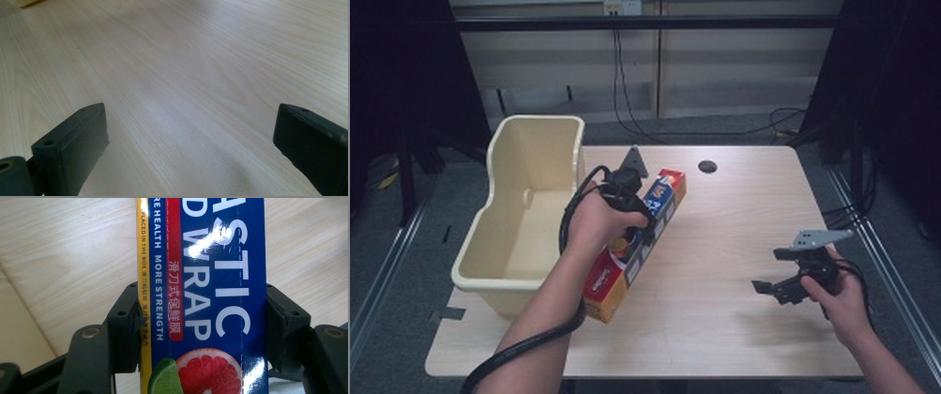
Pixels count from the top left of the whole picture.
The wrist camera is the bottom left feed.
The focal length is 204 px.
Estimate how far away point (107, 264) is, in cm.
22.3
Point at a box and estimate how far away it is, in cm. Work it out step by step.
Location: (205, 273)
Endpoints: (139, 282), (264, 280)
Span in pixels = sqrt((264 - 139)^2 + (282 - 280)^2) = 125 px
Real span: about 5.3 cm
Depth = focal length * real span / span in pixels = 204 * 5.3 / 125 = 8.6 cm
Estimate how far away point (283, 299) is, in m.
0.08
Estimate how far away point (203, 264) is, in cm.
8.4
